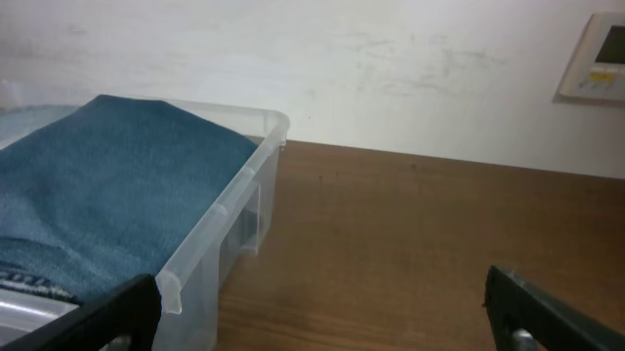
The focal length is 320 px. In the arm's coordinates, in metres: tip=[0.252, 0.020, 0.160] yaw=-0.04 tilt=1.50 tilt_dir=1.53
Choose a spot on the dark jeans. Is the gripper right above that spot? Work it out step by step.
Dark jeans: at (107, 185)
Going straight down, the gripper lands: below the picture
Offset right in the picture: about -0.163 m
Offset up in the picture: about 0.155 m
Picture right, in the arm's axes = (cos(yaw), sin(yaw)) = (cos(-0.04), sin(-0.04)) = (0.999, -0.040)
Picture up, in the arm's axes = (-sin(yaw), cos(yaw)) = (0.040, 0.999)
Move = offset right * picture right + offset up * picture up = -0.163 * (0.999, -0.040) + 0.155 * (0.040, 0.999) = (-0.157, 0.161) m
Target = tip + move = (0.252, 0.020) + (-0.157, 0.161) = (0.095, 0.181) m
Length of the move = sqrt((-0.157)^2 + 0.161^2) = 0.225 m
Lined up (within 0.02 m)? 0.225 >= 0.02, so no
